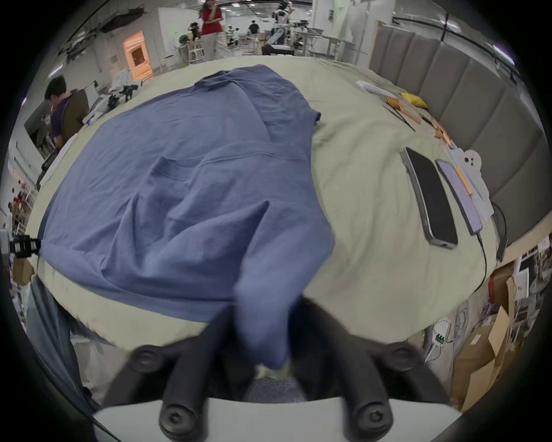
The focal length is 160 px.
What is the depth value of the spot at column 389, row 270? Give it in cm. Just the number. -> 12.5
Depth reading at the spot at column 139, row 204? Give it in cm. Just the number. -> 13.9
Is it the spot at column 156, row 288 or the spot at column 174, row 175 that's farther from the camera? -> spot at column 174, row 175
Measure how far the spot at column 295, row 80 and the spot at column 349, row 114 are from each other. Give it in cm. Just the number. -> 20.4
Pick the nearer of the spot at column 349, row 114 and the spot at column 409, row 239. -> spot at column 409, row 239
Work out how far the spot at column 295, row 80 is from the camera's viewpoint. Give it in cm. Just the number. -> 31.6
